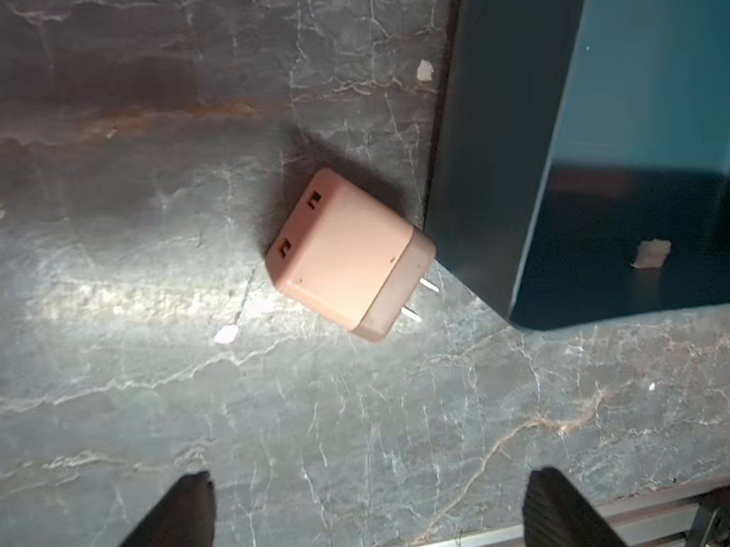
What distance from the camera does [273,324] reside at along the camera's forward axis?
184 mm

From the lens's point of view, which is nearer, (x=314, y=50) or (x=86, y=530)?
(x=314, y=50)

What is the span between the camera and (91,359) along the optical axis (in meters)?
0.163

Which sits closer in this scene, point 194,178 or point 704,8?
point 194,178

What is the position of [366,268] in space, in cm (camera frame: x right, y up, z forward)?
(0.1, 0.2, 16.0)

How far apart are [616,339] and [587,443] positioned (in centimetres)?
6.3

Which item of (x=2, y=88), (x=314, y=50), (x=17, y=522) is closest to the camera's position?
(x=2, y=88)

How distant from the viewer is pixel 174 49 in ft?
0.455

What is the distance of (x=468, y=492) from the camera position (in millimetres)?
260

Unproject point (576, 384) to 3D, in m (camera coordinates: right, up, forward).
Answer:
(0.114, -0.055, 0.264)

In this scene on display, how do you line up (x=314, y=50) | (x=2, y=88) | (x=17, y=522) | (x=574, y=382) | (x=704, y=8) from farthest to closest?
(x=574, y=382) → (x=704, y=8) → (x=17, y=522) → (x=314, y=50) → (x=2, y=88)

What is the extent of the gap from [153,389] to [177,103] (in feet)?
0.309

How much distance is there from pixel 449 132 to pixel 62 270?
0.135m

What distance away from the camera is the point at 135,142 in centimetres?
14.4

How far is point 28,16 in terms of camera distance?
0.404 ft

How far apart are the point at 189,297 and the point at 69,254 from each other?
0.039 metres

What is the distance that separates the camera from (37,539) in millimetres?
179

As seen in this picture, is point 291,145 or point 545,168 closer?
point 545,168

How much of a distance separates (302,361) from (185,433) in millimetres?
49

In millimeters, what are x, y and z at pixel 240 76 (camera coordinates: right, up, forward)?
(-40, 59, 148)

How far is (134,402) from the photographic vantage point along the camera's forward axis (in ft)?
0.572

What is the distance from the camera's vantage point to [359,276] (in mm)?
160
